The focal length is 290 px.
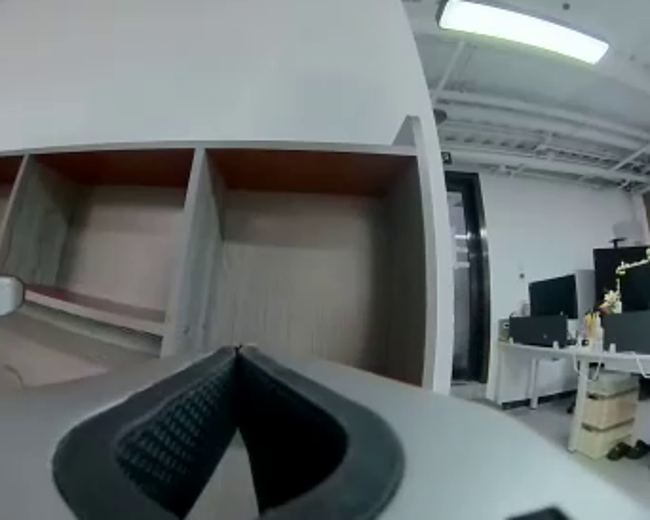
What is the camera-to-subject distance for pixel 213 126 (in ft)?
1.489

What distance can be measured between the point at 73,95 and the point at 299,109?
0.571 metres

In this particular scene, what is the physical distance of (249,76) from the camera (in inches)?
18.72

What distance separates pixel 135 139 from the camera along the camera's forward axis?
438 millimetres

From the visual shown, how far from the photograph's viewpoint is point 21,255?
0.950 feet

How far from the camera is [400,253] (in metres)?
0.392

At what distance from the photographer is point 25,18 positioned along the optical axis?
47.0 cm

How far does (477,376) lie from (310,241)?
3.477m

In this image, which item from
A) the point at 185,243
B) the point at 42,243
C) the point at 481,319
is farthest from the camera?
the point at 481,319

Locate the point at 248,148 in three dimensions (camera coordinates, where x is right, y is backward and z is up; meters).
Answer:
(-0.085, -0.306, 0.128)

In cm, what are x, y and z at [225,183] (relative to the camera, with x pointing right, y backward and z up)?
(-14.1, -38.6, 11.0)

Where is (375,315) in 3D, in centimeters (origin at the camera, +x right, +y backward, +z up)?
(6.9, -41.0, -7.6)

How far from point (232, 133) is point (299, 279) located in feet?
0.923

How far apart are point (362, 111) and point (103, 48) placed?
69.2cm

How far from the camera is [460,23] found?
1.199 m

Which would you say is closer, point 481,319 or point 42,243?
point 42,243

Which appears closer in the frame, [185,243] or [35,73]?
[185,243]

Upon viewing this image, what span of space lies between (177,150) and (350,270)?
0.929 feet

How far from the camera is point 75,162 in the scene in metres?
0.311

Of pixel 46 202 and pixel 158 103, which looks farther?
pixel 158 103

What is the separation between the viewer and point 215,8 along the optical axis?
505 mm

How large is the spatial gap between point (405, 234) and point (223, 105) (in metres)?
0.393

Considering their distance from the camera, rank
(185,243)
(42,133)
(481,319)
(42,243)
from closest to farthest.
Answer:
(185,243) → (42,243) → (42,133) → (481,319)
